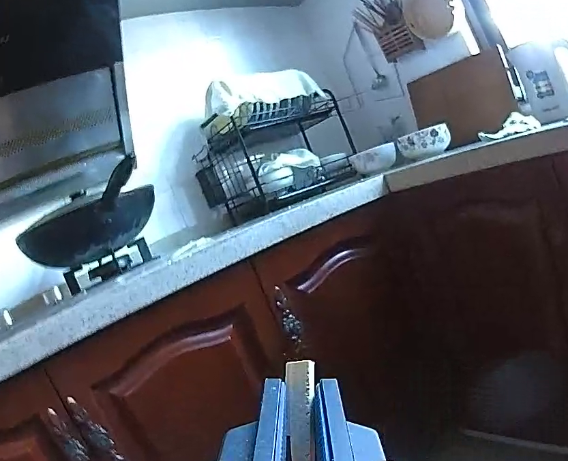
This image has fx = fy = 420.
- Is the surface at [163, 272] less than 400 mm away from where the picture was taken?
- No
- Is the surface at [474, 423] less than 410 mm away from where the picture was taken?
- No
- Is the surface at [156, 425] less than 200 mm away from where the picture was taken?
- No
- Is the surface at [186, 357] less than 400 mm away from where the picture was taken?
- No
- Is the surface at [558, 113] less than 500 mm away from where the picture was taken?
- No
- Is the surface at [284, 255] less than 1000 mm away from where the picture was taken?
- Yes
